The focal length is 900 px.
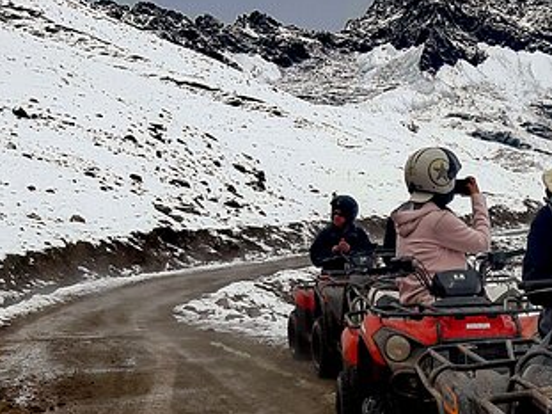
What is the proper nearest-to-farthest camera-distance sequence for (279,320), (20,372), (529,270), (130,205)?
1. (529,270)
2. (20,372)
3. (279,320)
4. (130,205)

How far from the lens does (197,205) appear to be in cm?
3581

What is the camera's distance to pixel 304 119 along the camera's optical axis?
2479 inches

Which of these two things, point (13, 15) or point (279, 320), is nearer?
point (279, 320)

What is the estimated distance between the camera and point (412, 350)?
5579 mm

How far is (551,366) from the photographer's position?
12.8 ft

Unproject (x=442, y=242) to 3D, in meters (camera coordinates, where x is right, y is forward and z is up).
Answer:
(1.24, 6.62, -0.26)

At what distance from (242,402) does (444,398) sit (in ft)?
15.4

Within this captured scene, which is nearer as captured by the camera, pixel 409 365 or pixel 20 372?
pixel 409 365

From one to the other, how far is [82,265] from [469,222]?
59.8ft

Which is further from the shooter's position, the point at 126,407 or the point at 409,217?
the point at 126,407

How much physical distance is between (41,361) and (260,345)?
287 cm

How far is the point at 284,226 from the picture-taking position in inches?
1472

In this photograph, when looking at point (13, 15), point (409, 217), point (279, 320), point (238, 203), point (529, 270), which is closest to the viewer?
point (529, 270)

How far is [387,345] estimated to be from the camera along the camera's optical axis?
561cm

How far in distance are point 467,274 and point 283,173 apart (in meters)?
39.9

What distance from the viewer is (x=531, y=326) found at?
6.05 meters

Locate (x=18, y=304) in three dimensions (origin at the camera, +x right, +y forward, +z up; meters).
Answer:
(-4.73, 17.25, -1.82)

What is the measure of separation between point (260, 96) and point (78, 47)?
12904 millimetres

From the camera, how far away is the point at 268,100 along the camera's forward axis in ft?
217

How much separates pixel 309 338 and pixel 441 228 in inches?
181

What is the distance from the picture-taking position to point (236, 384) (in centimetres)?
930

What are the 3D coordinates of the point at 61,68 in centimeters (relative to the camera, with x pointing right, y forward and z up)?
(-1232, 5431, 798)
